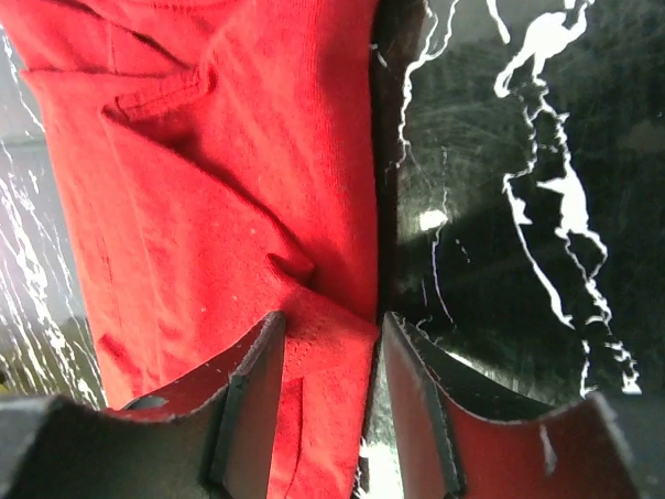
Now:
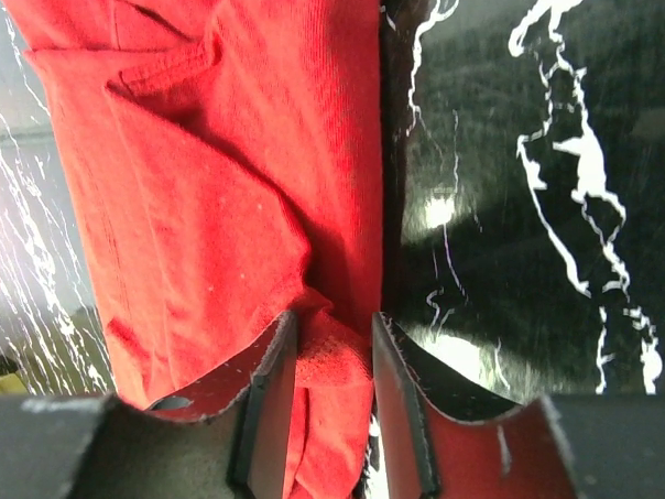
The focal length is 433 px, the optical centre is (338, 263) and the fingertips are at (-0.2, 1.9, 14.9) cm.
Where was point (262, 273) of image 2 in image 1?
[254, 296]
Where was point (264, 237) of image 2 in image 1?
[257, 261]
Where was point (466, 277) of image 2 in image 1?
[454, 306]
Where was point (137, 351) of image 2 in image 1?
[128, 368]
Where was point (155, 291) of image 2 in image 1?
[148, 309]
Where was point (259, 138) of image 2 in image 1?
[253, 165]
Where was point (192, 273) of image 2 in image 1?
[184, 294]
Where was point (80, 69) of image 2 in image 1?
[77, 91]
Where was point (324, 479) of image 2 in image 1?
out of view
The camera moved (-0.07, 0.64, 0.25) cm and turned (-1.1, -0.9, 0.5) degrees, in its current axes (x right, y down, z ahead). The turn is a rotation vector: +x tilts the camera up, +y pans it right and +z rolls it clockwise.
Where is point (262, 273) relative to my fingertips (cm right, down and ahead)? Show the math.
In image 1: (254, 296)
Lens distortion: small
Corrected for the turn = (254, 296) rotated by (1.1, 0.9, -0.5) degrees = (261, 288)
Shift in y = 288 − 273 = 15 px
Pixels from centre = 288 − 263 = 25 px
Depth = (focal length × move down − pixels from centre × move ahead) / shift = (433 × 0.64 − 25 × 0.25) / 15 = (277.12 − 6.25) / 15 = 270.87 / 15 = 18.1 cm
Right of the camera = (x − centre x) × depth / focal length = (262 − 338) × 18.1 / 433 = -3.2 cm
Down from the camera = (y − centre y) × depth / focal length = (273 − 263) × 18.1 / 433 = 0.4 cm
From the fingertips = (right, down, depth) − fingertips = (-3.2, 0.4, 18.1) − (-0.2, 1.9, 14.9) = (-3.0, -1.5, 3.2) cm
Is that point where the fingertips would close? no
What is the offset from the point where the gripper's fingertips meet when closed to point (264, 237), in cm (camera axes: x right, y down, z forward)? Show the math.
In image 1: (257, 261)
Lens distortion: small
Corrected for the turn = (257, 261) rotated by (1.1, 0.9, -0.5) degrees = (264, 253)
Shift in y = 253 − 237 = 16 px
Pixels from centre = 253 − 263 = -10 px
Depth = (focal length × move down − pixels from centre × move ahead) / shift = (433 × 0.64 − (-10) × 0.25) / 16 = (277.12 − (-2.5)) / 16 = 279.62 / 16 = 17.5 cm
Right of the camera = (x − centre x) × depth / focal length = (264 − 338) × 17.5 / 433 = -3.0 cm
Down from the camera = (y − centre y) × depth / focal length = (237 − 263) × 17.5 / 433 = -1.1 cm
From the fingertips = (right, down, depth) − fingertips = (-3.0, -1.1, 17.5) − (-0.2, 1.9, 14.9) = (-2.8, -3.0, 2.6) cm
Is that point where the fingertips would close? no
